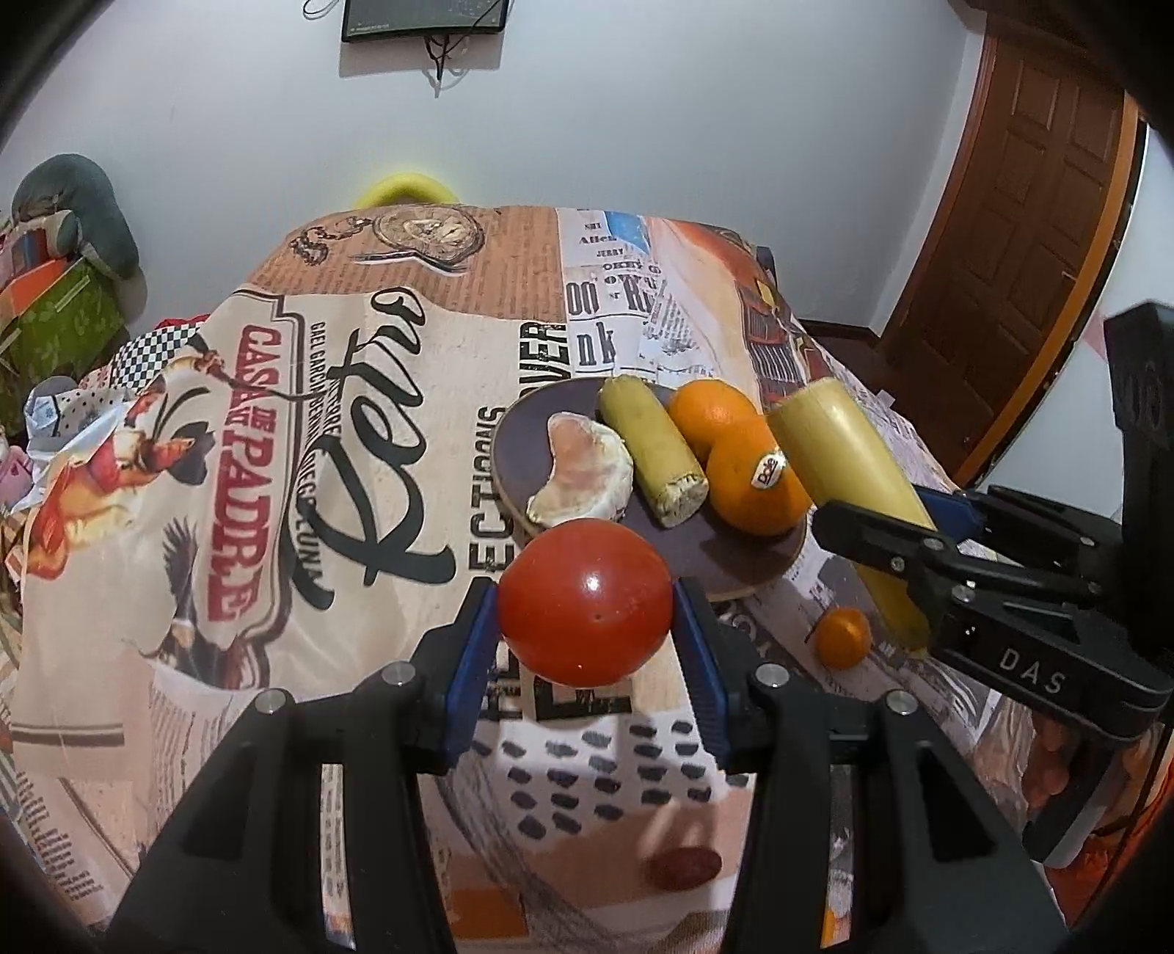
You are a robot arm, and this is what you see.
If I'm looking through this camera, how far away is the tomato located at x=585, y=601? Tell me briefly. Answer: I'd estimate 103 mm.
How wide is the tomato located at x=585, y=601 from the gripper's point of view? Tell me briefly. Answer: Close to 46 mm.
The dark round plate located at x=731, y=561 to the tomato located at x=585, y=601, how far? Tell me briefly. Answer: That's roughly 151 mm.
